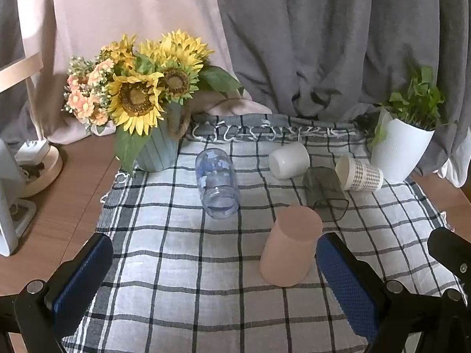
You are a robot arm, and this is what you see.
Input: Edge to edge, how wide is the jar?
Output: Something like 6.5 centimeters.
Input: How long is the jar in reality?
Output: Approximately 12.9 centimeters.
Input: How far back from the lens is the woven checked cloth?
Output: Roughly 27.2 centimeters.
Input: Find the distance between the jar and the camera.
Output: 39.9 centimeters.
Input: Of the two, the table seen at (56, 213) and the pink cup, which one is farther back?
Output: That would be the table.
